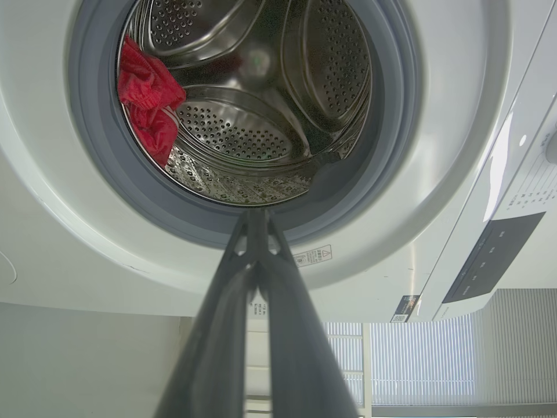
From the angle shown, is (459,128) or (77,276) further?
(77,276)

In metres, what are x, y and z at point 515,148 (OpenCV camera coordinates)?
(0.235, -0.060, 0.285)

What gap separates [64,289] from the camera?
0.409 m

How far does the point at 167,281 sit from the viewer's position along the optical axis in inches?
15.77

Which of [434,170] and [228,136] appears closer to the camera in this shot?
[434,170]

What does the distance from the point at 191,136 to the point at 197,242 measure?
0.463m

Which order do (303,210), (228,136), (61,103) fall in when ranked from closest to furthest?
(61,103)
(303,210)
(228,136)

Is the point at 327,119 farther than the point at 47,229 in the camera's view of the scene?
Yes

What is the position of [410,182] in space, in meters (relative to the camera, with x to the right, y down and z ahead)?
(0.144, -0.030, 0.318)

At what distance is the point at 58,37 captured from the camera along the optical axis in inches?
9.36

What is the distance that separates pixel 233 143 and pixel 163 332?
3.173 ft

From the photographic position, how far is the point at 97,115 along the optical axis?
28.1 cm

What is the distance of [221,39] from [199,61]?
0.075m

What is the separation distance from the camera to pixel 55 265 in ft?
1.236

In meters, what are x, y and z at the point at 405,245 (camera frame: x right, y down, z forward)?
(0.152, 0.043, 0.350)

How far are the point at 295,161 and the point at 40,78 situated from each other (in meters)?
0.605

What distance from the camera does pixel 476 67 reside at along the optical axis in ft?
0.818

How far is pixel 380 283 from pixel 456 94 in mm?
239

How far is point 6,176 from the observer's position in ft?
0.969

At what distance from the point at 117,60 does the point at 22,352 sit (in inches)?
24.85

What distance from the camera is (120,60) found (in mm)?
320

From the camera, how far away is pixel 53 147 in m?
0.297

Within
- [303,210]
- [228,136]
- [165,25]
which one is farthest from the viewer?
[228,136]
